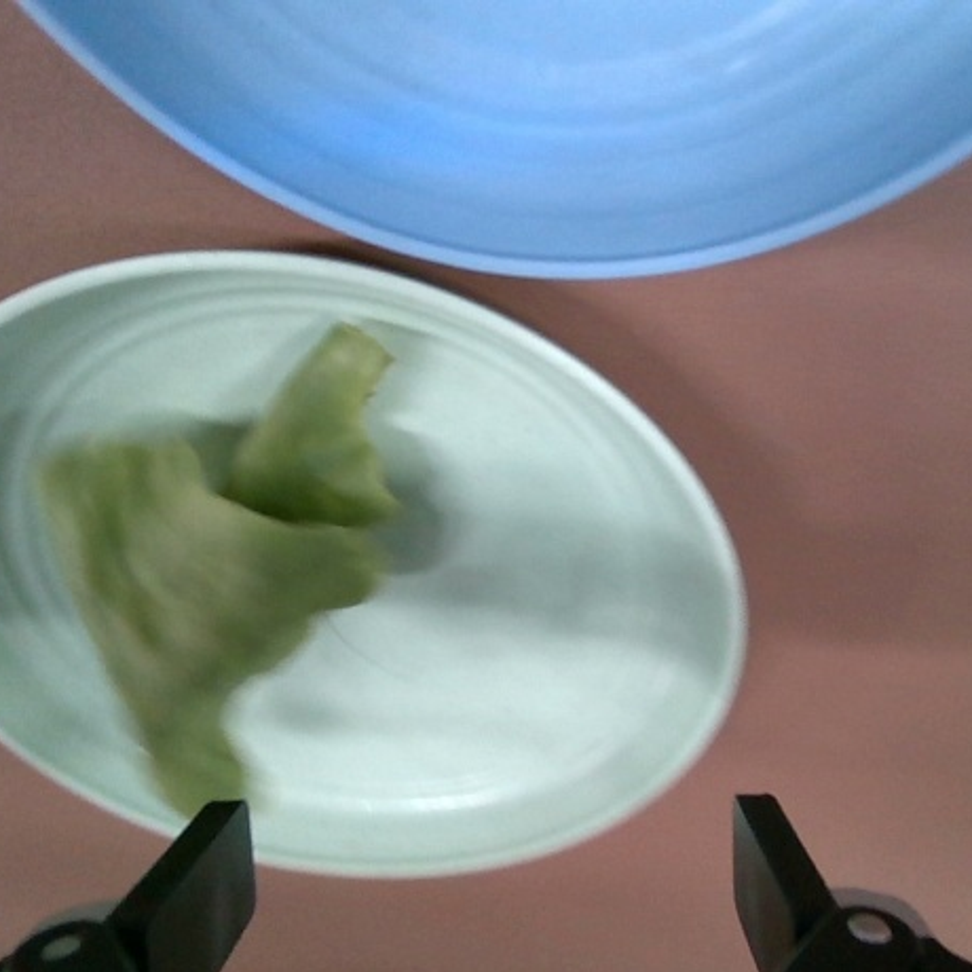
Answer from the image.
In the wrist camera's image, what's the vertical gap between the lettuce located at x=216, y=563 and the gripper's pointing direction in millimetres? Up by 46 mm
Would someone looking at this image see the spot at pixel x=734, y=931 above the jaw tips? No
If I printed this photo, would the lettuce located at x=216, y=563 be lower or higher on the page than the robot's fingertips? Higher
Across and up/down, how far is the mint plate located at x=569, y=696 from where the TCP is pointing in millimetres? Right by 17 mm, up by 2 mm
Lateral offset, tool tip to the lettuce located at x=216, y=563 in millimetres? Left by 62 mm
